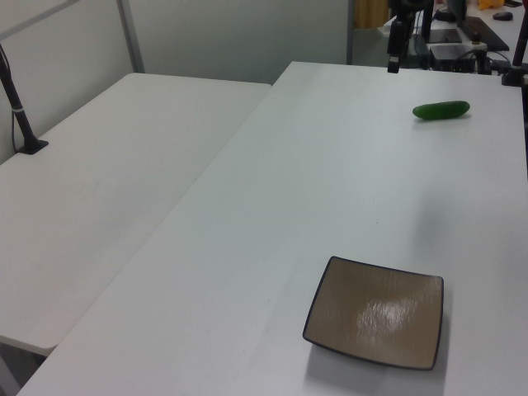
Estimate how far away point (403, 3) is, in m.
0.943
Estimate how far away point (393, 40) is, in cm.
95.4
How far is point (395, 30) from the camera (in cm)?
94.5
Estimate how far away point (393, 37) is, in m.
0.952
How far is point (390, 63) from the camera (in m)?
0.997
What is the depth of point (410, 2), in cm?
93.8
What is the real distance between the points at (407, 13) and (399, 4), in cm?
2.3
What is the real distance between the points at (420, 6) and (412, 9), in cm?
1.5
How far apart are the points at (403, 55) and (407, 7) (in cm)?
14.6
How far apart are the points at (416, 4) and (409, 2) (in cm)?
1.4
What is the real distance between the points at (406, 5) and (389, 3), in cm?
3.5
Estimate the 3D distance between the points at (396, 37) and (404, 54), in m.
0.135
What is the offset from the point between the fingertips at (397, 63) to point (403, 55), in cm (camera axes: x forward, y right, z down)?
2.8, 2.2, -2.5
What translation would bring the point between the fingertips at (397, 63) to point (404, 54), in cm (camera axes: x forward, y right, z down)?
2.6, 2.3, -2.6
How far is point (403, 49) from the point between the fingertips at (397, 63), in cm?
4.6
